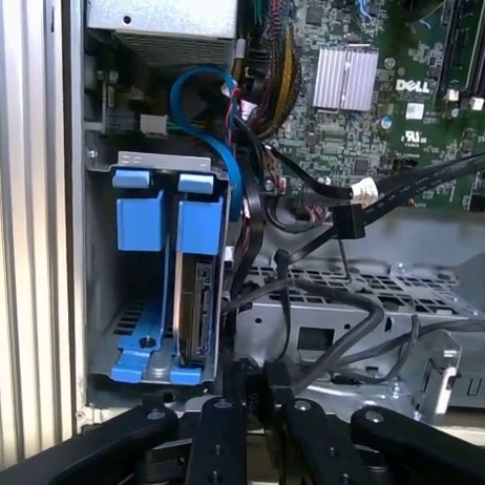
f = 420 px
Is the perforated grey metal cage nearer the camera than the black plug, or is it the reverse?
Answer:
The black plug.
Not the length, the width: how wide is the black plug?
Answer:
Roughly 1.2 cm.
